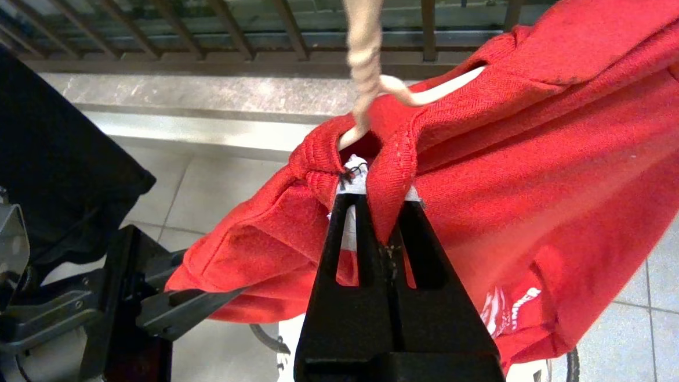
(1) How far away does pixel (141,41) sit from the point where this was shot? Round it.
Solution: approx. 33 inches
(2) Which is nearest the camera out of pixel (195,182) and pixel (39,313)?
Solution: pixel (39,313)
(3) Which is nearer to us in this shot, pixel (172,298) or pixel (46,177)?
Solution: pixel (172,298)
